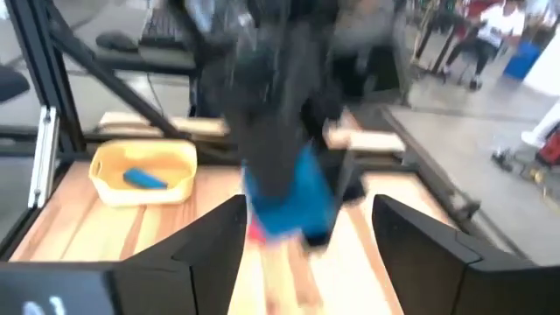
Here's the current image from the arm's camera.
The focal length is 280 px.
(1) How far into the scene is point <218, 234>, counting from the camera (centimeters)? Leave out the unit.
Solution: 7.3
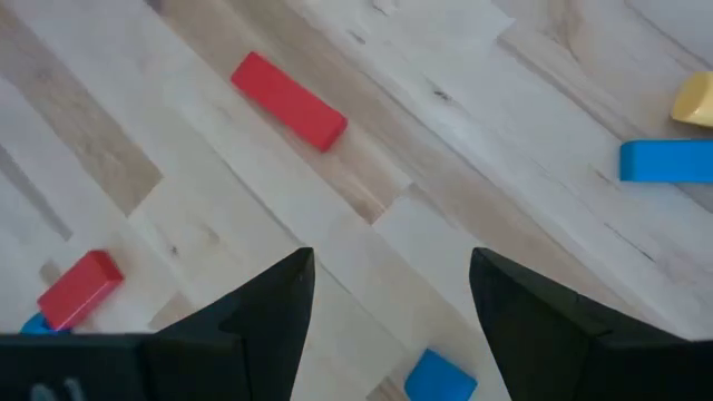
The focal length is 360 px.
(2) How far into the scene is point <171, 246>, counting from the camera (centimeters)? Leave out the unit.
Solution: 28.2
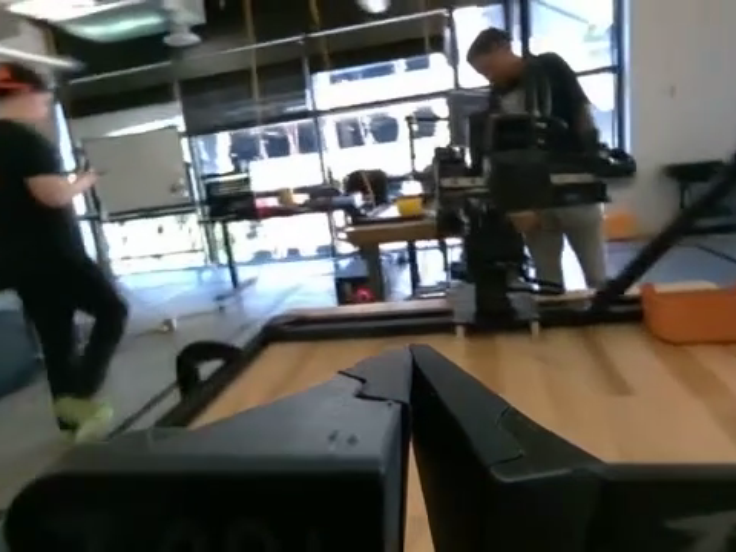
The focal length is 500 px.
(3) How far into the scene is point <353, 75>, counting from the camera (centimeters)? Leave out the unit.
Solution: 428.2
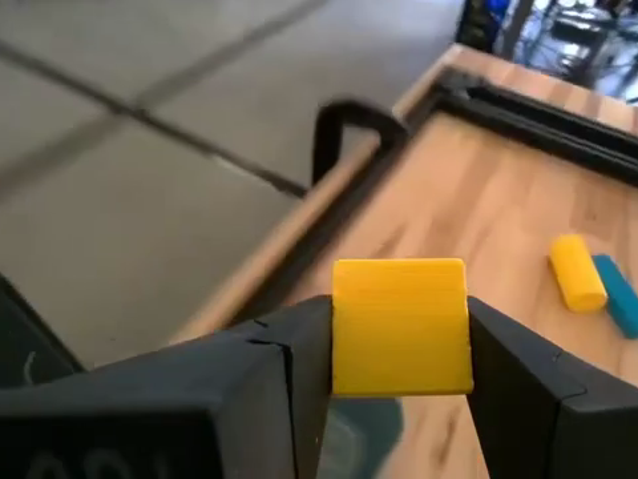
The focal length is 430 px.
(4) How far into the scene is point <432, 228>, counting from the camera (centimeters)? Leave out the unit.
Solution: 39.1
